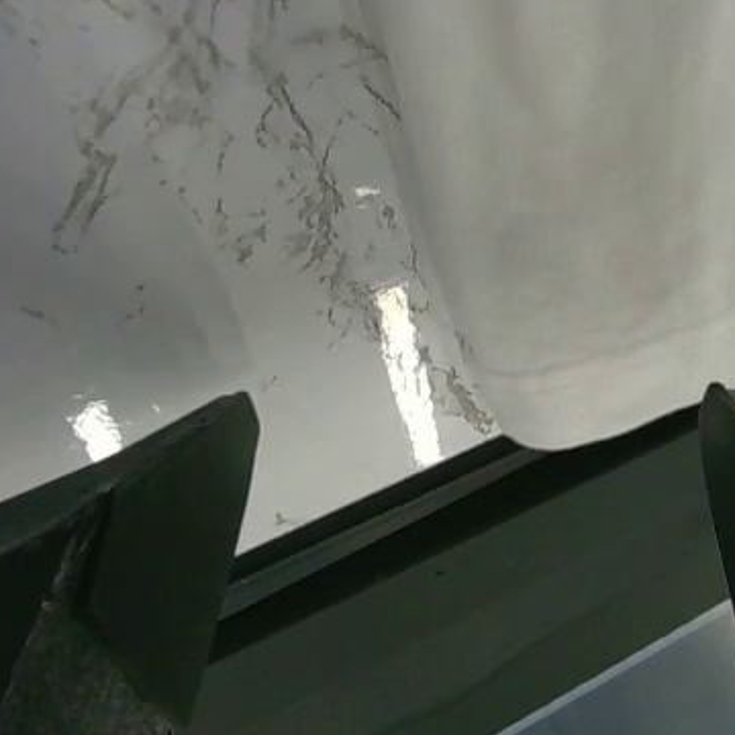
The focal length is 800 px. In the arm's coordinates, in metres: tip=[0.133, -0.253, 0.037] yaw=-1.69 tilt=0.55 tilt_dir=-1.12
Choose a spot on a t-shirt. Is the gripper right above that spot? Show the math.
T-shirt: at (703, 56)
Going straight down, the gripper lands at: (404, 326)
Gap right in the image ~ 0.071 m
Gap up in the image ~ 0.049 m
Image right, in the arm's axes = (cos(yaw), sin(yaw)) = (cos(-1.69), sin(-1.69)) = (-0.119, -0.993)
Image up, in the arm's axes = (-sin(yaw), cos(yaw)) = (0.993, -0.119)
Move = gap right * image right + gap up * image up = 0.071 * (-0.119, -0.993) + 0.049 * (0.993, -0.119) = (0.040, -0.076) m
Goal = tip + move = (0.133, -0.253) + (0.040, -0.076) = (0.173, -0.329) m
Distance to move = sqrt(0.040**2 + (-0.076)**2) = 0.086 m
Lined up (within 0.02 m)? 0.086 >= 0.02, so no
